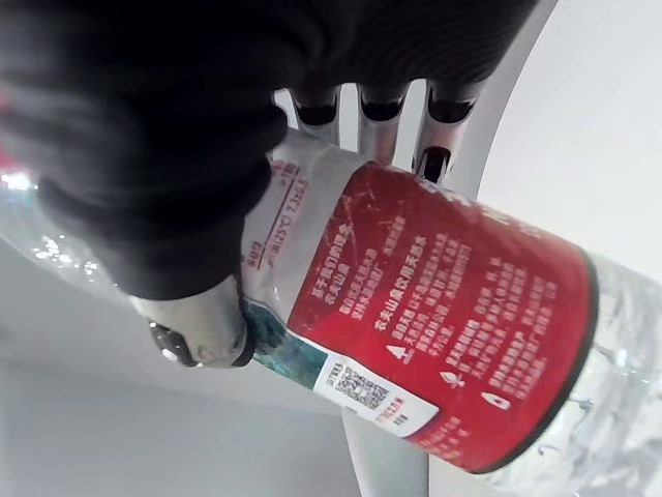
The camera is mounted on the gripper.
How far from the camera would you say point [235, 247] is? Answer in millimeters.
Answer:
about 72 mm
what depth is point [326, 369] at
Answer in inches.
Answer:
about 3.7 in
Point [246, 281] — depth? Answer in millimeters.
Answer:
about 90 mm
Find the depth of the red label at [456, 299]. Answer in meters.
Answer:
about 0.084 m
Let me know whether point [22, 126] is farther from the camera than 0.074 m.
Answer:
no
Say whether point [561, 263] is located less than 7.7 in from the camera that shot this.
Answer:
yes
